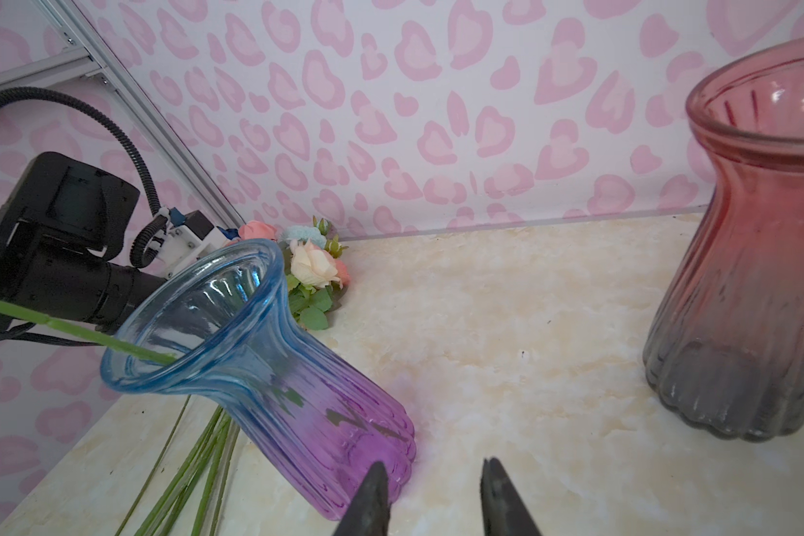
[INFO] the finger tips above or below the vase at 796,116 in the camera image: Below.
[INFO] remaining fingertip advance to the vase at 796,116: 0.118 m.
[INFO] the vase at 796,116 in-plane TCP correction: 0.183 m right / 0.088 m up.
